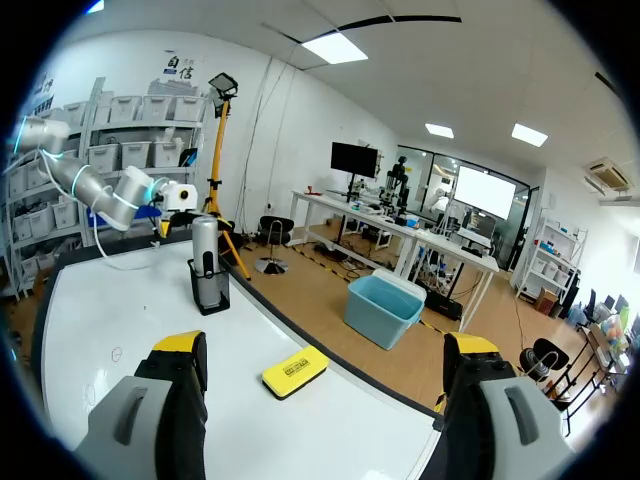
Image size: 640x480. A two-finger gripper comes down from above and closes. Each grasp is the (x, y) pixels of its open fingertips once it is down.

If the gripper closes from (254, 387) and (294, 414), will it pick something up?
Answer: No

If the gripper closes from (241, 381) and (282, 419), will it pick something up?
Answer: No

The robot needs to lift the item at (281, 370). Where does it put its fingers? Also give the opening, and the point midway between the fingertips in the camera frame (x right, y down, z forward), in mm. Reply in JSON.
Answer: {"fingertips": [[284, 356], [322, 387]], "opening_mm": 88, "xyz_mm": [-38, 209, 301]}

